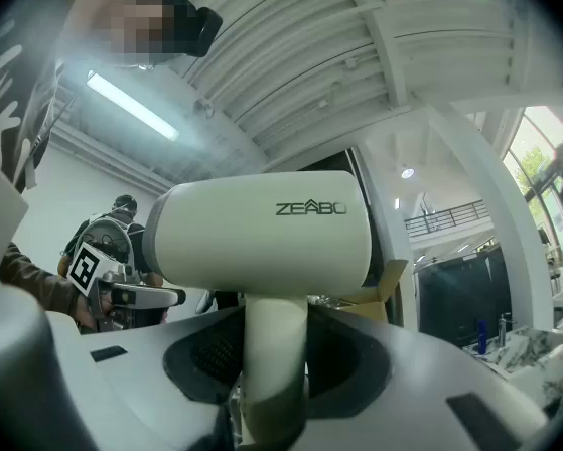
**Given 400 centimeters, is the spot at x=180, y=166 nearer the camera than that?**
Yes.

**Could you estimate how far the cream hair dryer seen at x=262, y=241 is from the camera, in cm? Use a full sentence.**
Measured from the camera, the cream hair dryer seen at x=262, y=241 is 7.0 centimeters away.

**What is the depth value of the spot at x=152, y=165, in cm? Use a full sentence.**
The depth of the spot at x=152, y=165 is 189.5 centimeters.

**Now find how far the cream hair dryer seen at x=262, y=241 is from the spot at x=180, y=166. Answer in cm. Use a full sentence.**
A string stretched from the spot at x=180, y=166 to the cream hair dryer seen at x=262, y=241 would measure 267.0 centimeters.

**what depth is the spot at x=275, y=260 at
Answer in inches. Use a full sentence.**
The camera sees the spot at x=275, y=260 at a depth of 2.8 inches.

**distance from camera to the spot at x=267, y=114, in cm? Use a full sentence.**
Seen from the camera, the spot at x=267, y=114 lies at a depth of 142.9 centimeters.

